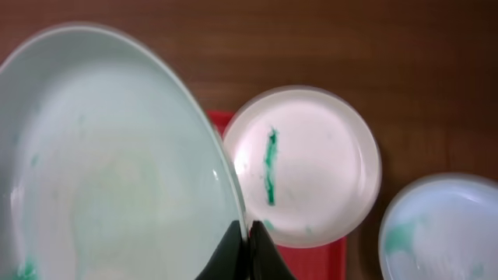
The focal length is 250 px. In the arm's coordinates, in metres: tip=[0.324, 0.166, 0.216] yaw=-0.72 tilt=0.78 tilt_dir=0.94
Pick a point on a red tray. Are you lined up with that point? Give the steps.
Red tray: pixel (317, 264)
Spot straight below the gripper: (263, 230)
Error right in the image ≈ 0.059 m
Error up in the image ≈ -0.036 m
Image right, in the arm's axes = (cos(yaw), sin(yaw)) = (cos(-0.72), sin(-0.72)) = (0.752, -0.659)
Image up, in the arm's axes = (-sin(yaw), cos(yaw)) = (0.659, 0.752)
Move = error right × image right + error up × image up = 0.059 × (0.752, -0.659) + (-0.036) × (0.659, 0.752) = (0.021, -0.066) m
Target = tip + move = (0.324, 0.166) + (0.021, -0.066) = (0.345, 0.100) m
Distance to move = √(0.021² + (-0.066)²) = 0.069 m
Lined up (within 0.02 m)? 0.069 ≥ 0.02, so no
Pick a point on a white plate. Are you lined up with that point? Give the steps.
White plate: pixel (296, 124)
Spot straight below the gripper: (263, 230)
Error right in the image ≈ 0.045 m
Error up in the image ≈ 0.128 m
Image right, in the arm's axes = (cos(yaw), sin(yaw)) = (cos(-0.72), sin(-0.72)) = (0.752, -0.659)
Image up, in the arm's axes = (-sin(yaw), cos(yaw)) = (0.659, 0.752)
Move = error right × image right + error up × image up = 0.045 × (0.752, -0.659) + 0.128 × (0.659, 0.752) = (0.118, 0.067) m
Target = tip + move = (0.324, 0.166) + (0.118, 0.067) = (0.442, 0.233) m
Distance to move = √(0.118² + 0.067²) = 0.136 m
Lined up (within 0.02 m)? 0.136 ≥ 0.02, so no
